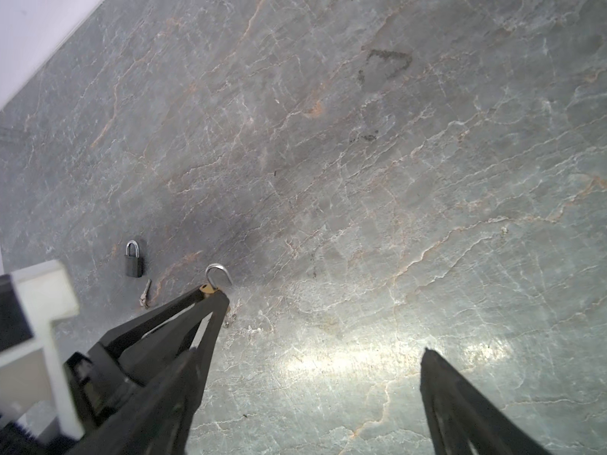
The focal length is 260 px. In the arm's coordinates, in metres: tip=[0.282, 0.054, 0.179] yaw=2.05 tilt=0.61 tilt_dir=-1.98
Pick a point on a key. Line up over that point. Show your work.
Key: pixel (143, 296)
Where the gripper would land: (375, 273)
Gap right in the picture ≈ -0.338 m
Gap up in the picture ≈ -0.059 m
Picture right, in the arm's axes = (cos(yaw), sin(yaw)) = (cos(2.05), sin(2.05)) = (-0.461, 0.887)
Picture up, in the arm's axes = (-sin(yaw), cos(yaw)) = (-0.887, -0.461)
Move = gap right · picture right + gap up · picture up = -0.338 · (-0.461, 0.887) + (-0.059) · (-0.887, -0.461) = (0.208, -0.273) m
Target = tip + move = (0.282, 0.054) + (0.208, -0.273) = (0.490, -0.219) m
Length of the move = √(0.208² + (-0.273)²) = 0.343 m
Lined up to begin with (within 0.02 m)? 0.343 ≥ 0.02, so no
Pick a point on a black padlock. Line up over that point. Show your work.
Black padlock: pixel (134, 261)
Where the gripper would land: (375, 273)
Gap right in the picture ≈ -0.350 m
Gap up in the picture ≈ -0.010 m, ignoring height (the point only appears above the landing spot because of the viewpoint)
Picture right, in the arm's axes = (cos(yaw), sin(yaw)) = (cos(2.05), sin(2.05)) = (-0.461, 0.887)
Picture up, in the arm's axes = (-sin(yaw), cos(yaw)) = (-0.887, -0.461)
Move = gap right · picture right + gap up · picture up = -0.350 · (-0.461, 0.887) + (-0.010) · (-0.887, -0.461) = (0.170, -0.306) m
Target = tip + move = (0.282, 0.054) + (0.170, -0.306) = (0.452, -0.252) m
Length of the move = √(0.170² + (-0.306)²) = 0.350 m
Lined up to begin with (within 0.02 m)? 0.350 ≥ 0.02, so no
